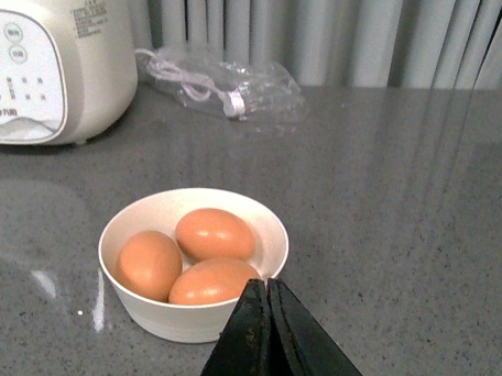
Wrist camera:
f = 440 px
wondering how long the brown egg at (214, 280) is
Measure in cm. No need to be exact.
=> 5 centimetres.
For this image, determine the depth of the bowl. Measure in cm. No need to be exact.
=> 24 centimetres.
